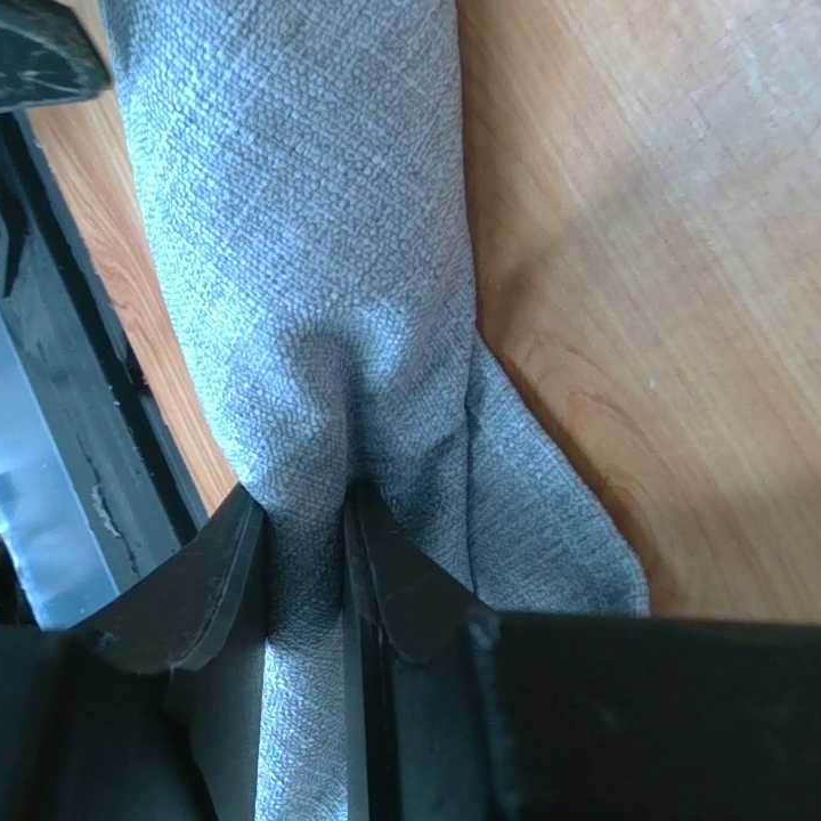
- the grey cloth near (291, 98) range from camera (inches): 3.9
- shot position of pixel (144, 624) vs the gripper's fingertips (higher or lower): lower
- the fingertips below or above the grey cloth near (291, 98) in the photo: below
